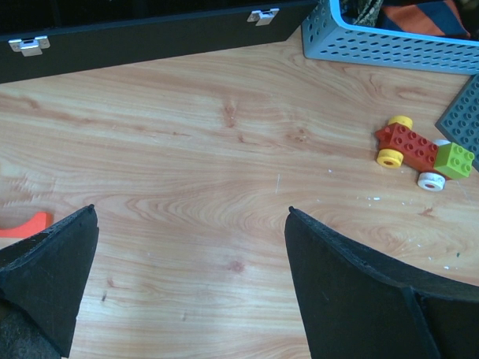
If the camera swivels sideways, in which direction, left or right, does the red block @ <398, 138> get centred before it is lost? right
Going by the picture, should the cloth @ <430, 18> be shifted right or left to make it more off-centre? right
If something struck the cloth @ <430, 18> on its right as seen in the photo, would the cloth @ <430, 18> move toward the middle or the edge of the frame? the middle
